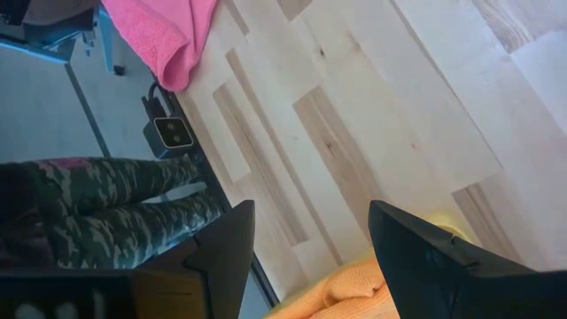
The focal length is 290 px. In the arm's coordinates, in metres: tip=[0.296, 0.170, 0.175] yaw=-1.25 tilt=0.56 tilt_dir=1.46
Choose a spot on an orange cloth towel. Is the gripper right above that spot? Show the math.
Orange cloth towel: at (351, 295)
Going straight down, the gripper lands at: (393, 158)
Gap right in the image: about -0.023 m
Gap up in the image: about -0.124 m
Image right, in the arm's axes = (cos(yaw), sin(yaw)) = (cos(-1.25), sin(-1.25)) = (0.315, -0.949)
Image up, in the arm's axes = (-sin(yaw), cos(yaw)) = (0.949, 0.315)
Move = gap right * image right + gap up * image up = -0.023 * (0.315, -0.949) + (-0.124) * (0.949, 0.315) = (-0.125, -0.017) m
New position = tip + move = (0.296, 0.170) + (-0.125, -0.017) = (0.171, 0.153) m
Distance to move = sqrt((-0.125)^2 + (-0.017)^2) = 0.126 m
Lined up (within 0.02 m)? 0.126 >= 0.02, so no
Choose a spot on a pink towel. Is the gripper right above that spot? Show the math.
Pink towel: at (162, 26)
Going straight down, the gripper lands at: (393, 158)
Gap right in the image: about -0.287 m
Gap up in the image: about 0.157 m
Image right, in the arm's axes = (cos(yaw), sin(yaw)) = (cos(-1.25), sin(-1.25)) = (0.315, -0.949)
Image up, in the arm's axes = (-sin(yaw), cos(yaw)) = (0.949, 0.315)
Move = gap right * image right + gap up * image up = -0.287 * (0.315, -0.949) + 0.157 * (0.949, 0.315) = (0.059, 0.322) m
New position = tip + move = (0.296, 0.170) + (0.059, 0.322) = (0.355, 0.492) m
Distance to move = sqrt(0.059^2 + 0.322^2) = 0.327 m
Lined up (within 0.02 m)? 0.327 >= 0.02, so no
